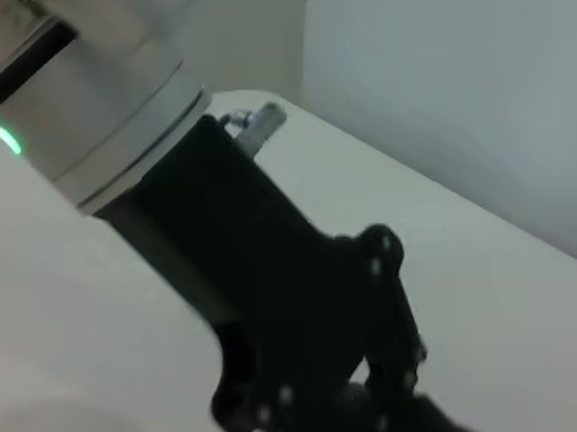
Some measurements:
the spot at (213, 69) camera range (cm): 142.3
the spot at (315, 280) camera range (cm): 34.2
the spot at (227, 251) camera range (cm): 32.8
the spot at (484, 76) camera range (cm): 73.0
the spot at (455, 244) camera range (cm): 64.0
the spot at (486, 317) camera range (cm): 56.0
